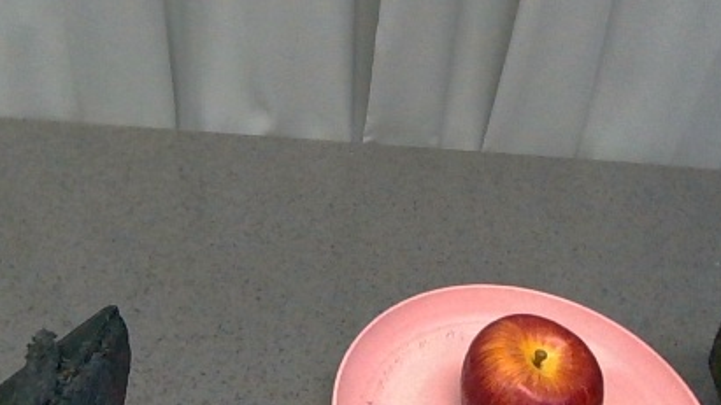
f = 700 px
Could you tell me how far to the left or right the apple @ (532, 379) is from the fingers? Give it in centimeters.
About 8.9 cm right.
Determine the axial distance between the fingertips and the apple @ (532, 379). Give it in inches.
Around 7.9 in to go.
